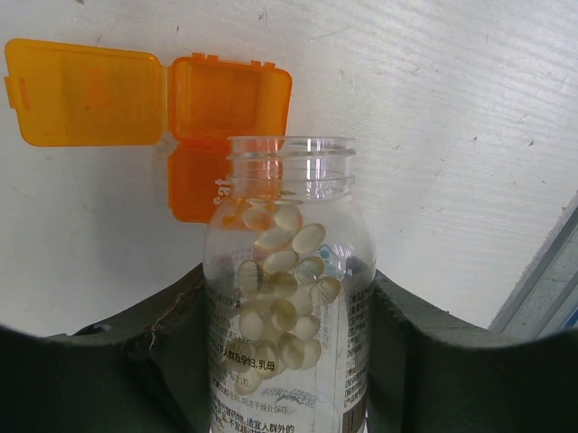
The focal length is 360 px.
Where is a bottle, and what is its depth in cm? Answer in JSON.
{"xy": [290, 257], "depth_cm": 9.3}
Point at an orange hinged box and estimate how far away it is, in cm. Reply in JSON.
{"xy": [75, 95], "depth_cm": 10.0}
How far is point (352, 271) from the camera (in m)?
0.097
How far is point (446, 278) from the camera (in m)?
0.193
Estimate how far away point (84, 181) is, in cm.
14.4
